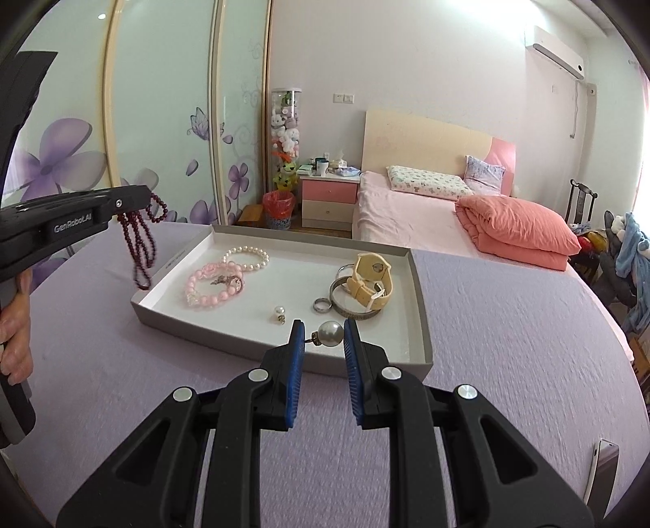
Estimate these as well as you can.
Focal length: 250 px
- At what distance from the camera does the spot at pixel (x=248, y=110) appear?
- 162.4 centimetres.
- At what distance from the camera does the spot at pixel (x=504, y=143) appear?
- 167.5 centimetres.
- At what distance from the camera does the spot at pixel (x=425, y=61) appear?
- 148.9 centimetres.
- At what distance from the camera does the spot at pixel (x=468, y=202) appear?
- 125.3 centimetres.
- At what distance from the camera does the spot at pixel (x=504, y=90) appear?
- 143.3 centimetres.
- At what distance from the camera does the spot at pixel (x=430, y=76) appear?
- 156.1 centimetres.
